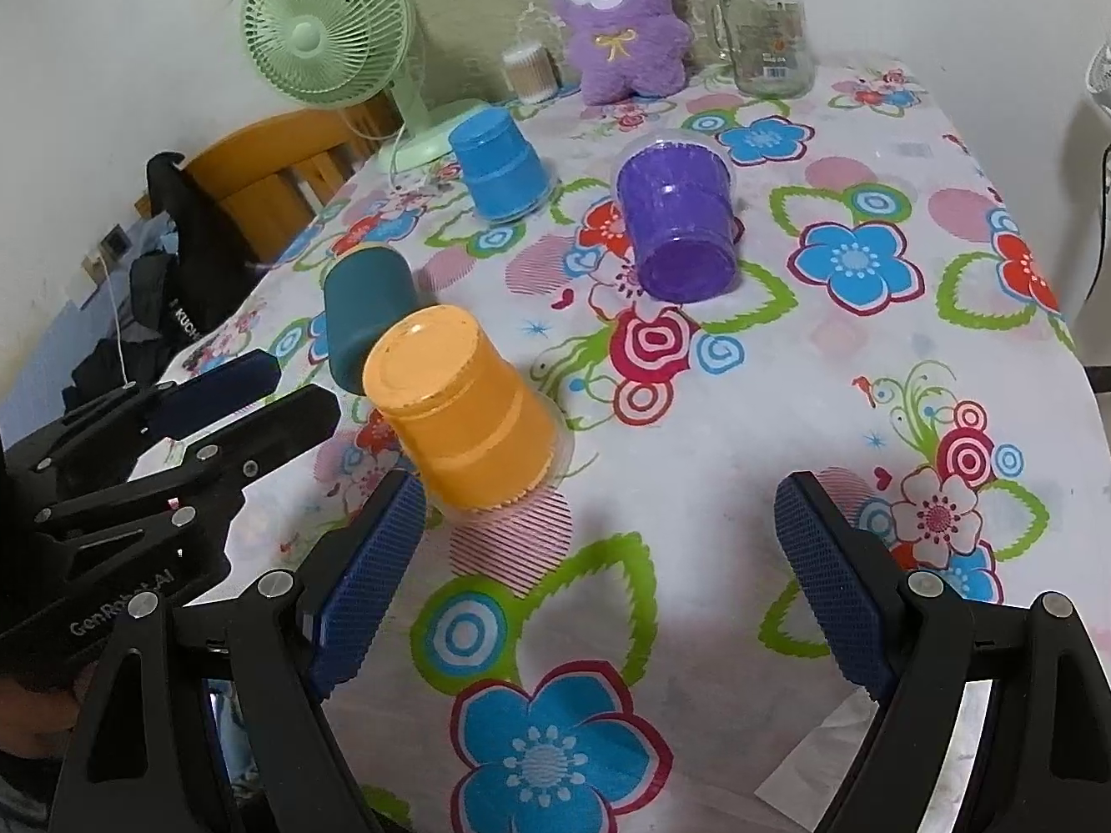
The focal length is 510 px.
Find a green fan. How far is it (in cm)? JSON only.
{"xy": [327, 20], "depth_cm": 39.8}
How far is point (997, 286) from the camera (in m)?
0.224
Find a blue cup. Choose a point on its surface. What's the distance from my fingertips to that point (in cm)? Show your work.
Where the fingertips would meet: at (603, 481), depth ≈ 12.9 cm
Blue cup: at (508, 182), depth ≈ 37.6 cm
Ahead = object depth - fingertip depth = 37.6 - 12.9 = 24.7 cm
Right of the fingertips ≈ -7.1 cm
Down from the fingertips ≈ -15.7 cm
Distance = √(ahead² + right² + down²) = √(24.7² + (-7.1)² + (-15.7)²) = 30.1 cm
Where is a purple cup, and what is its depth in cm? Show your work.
Pixel: (675, 189)
Edges: (627, 233), (732, 206)
Size in the image = √((732 - 627)² + (233 - 206)²) = 108 px
Real size ≈ 5.9 cm
Distance = focal length × real size / size in the image = 510 × 5.9 / 108 = 27.9 cm
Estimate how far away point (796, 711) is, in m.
0.132
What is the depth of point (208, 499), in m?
0.095
